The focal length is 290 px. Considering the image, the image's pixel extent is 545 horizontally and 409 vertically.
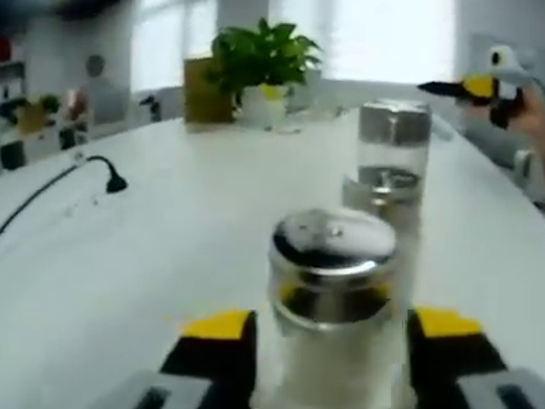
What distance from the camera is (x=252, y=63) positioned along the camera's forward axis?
0.84 m

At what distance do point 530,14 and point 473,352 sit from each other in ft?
9.07

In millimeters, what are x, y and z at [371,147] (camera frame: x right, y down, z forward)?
(67, -39, 183)

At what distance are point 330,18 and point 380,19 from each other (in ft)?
1.49

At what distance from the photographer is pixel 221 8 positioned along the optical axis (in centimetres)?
253.8

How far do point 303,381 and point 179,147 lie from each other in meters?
0.61

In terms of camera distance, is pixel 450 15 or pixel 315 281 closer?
pixel 315 281

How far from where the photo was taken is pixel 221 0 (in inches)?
98.46

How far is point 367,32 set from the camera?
6.517ft

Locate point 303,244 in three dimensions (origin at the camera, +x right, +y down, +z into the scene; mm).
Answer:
(11, 14, 102)

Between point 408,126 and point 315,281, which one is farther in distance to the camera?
point 408,126

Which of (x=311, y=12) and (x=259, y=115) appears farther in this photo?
(x=311, y=12)

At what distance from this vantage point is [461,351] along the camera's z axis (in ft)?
0.22

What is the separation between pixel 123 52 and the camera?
11.527 ft

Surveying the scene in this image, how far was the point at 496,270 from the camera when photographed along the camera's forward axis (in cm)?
17.6

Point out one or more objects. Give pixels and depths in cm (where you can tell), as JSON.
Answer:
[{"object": "black cable", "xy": [12, 220]}, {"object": "white table", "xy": [94, 271]}, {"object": "potted plant", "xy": [259, 63], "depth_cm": 84.0}]

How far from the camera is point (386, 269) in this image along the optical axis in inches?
3.45

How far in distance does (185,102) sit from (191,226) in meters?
0.87
